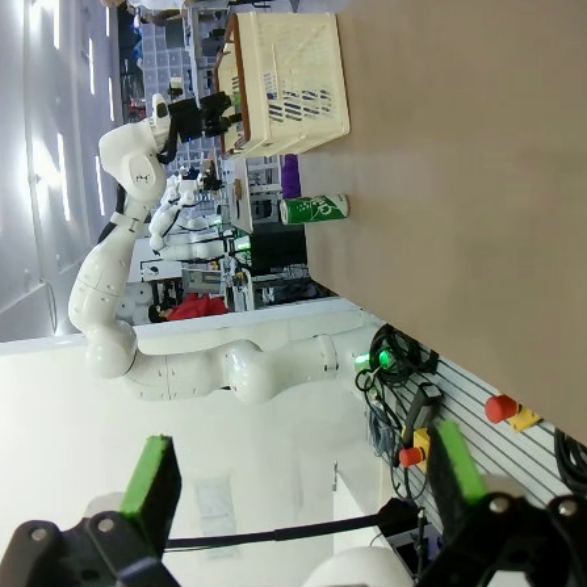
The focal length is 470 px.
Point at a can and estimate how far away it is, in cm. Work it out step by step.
Position in the image: (321, 206)
Edge pixels: (280, 212), (348, 206)
Apparent size = sqrt((348 - 280)^2 + (212 - 206)^2) = 68 px
True size: about 13.9 cm
Distance = focal length * true size / apparent size = 470 * 13.9 / 68 = 96.1 cm
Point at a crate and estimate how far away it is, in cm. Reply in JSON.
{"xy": [280, 62], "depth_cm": 81.8}
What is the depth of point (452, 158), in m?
0.56
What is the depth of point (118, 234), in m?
1.05
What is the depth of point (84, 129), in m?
5.35
